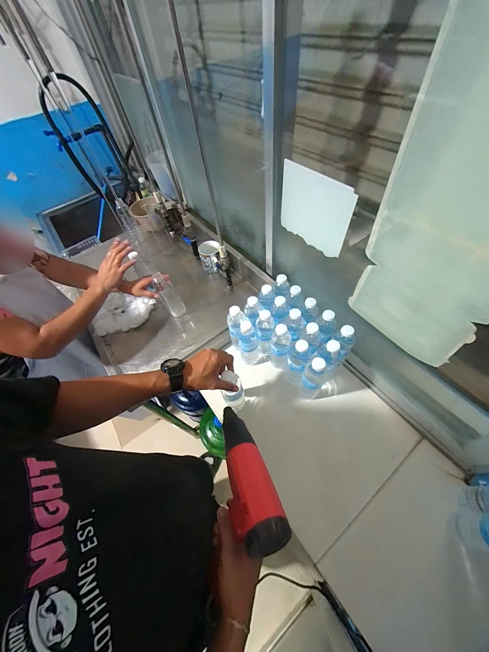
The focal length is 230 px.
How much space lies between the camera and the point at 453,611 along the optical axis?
0.499 metres

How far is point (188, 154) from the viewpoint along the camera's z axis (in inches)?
41.79

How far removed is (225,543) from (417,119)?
0.673 meters

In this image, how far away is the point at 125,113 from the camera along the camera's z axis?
1.385 metres

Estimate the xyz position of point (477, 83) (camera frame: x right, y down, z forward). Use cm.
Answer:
(26.3, -27.4, 26.2)

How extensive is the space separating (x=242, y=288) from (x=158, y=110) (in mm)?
753

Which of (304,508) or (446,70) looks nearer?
(446,70)

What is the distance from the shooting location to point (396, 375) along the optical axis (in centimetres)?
69.3

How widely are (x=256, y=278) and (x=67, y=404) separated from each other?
68.2 cm

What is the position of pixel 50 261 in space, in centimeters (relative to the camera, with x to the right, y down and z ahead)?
(-61.8, -20.6, 74.1)

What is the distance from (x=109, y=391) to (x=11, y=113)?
1.567 metres

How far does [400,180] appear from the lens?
14.37 inches

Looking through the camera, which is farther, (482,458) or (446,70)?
(482,458)

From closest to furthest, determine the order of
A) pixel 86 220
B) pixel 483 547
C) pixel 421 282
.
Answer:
1. pixel 421 282
2. pixel 483 547
3. pixel 86 220

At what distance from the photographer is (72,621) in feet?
0.607

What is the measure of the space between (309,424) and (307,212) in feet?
1.876

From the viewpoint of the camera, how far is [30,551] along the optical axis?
18.7 cm

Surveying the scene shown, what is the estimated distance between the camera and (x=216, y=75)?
29.07 inches

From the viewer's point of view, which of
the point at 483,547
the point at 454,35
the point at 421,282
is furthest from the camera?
the point at 483,547

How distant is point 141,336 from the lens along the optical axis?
2.752ft

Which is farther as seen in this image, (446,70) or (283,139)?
(283,139)

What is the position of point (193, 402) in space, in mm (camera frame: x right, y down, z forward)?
(-259, 387, 1177)

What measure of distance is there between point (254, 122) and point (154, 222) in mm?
589
